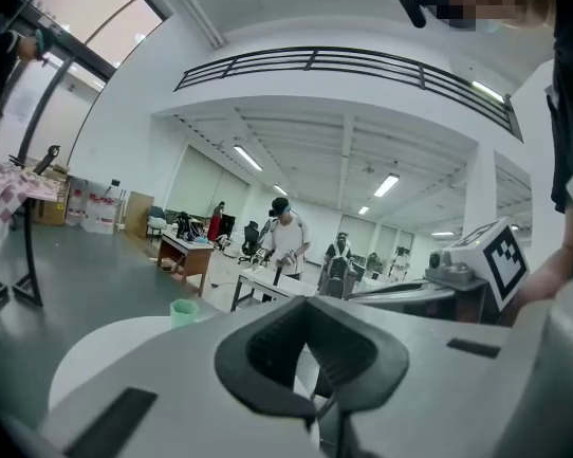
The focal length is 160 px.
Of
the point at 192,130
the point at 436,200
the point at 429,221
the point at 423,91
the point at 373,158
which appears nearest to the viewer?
the point at 423,91

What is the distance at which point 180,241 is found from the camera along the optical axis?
1.75 meters

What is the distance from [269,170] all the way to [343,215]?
2744 millimetres

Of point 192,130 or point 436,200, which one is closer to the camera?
point 436,200

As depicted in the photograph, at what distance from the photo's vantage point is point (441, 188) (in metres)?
2.11

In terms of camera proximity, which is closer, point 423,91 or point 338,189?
point 423,91

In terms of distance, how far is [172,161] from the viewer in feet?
11.16

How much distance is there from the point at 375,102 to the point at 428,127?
2.069ft

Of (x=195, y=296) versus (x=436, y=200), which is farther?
(x=436, y=200)

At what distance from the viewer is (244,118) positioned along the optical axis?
2501mm

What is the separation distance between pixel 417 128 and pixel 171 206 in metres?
5.19

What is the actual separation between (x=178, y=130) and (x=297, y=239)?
156.87 inches

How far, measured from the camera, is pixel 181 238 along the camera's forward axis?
181.1cm

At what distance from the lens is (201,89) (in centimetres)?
193.8

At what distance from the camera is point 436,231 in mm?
3870

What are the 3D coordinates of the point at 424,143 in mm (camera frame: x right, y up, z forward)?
(1868, 1174, 1537)

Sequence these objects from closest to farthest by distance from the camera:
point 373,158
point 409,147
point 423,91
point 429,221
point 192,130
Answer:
point 423,91, point 409,147, point 373,158, point 192,130, point 429,221

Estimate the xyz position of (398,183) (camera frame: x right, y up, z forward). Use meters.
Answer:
(2.408, 0.981, 2.886)

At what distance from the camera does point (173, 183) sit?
365.9 cm

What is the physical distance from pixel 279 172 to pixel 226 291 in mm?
3469

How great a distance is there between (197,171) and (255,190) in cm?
189.8

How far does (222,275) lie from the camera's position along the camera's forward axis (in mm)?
3090

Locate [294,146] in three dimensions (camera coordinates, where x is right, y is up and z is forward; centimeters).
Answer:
(13.6, 167.6, 300.2)
